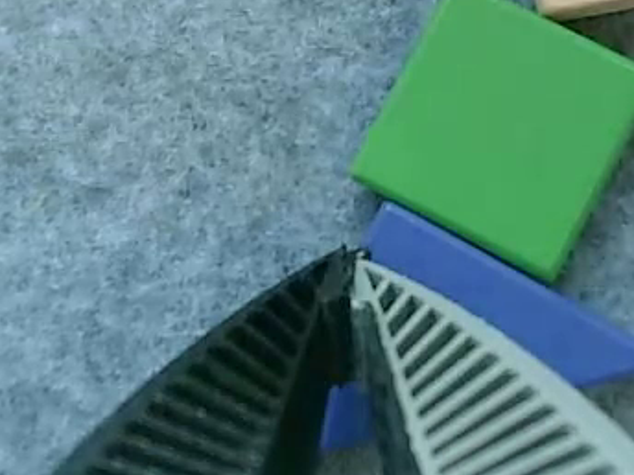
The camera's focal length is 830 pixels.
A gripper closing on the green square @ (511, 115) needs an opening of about 35 mm.
